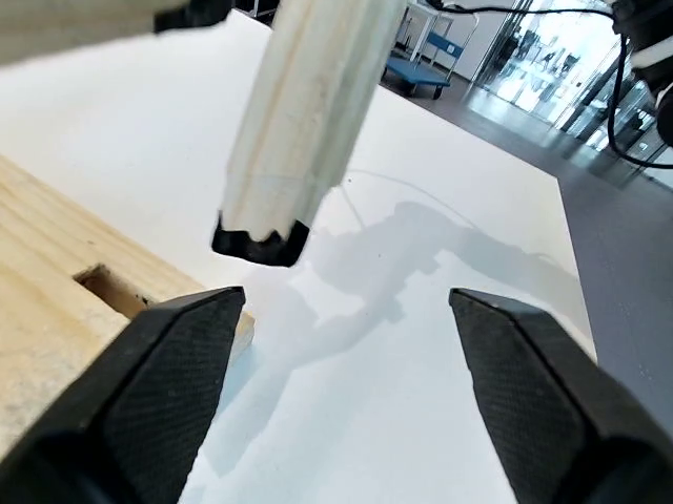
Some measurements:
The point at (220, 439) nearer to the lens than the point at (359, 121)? No
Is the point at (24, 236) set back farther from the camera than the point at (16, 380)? Yes
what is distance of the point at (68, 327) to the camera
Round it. 12 cm
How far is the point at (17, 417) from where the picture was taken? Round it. 10 cm
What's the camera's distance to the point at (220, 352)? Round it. 9 cm
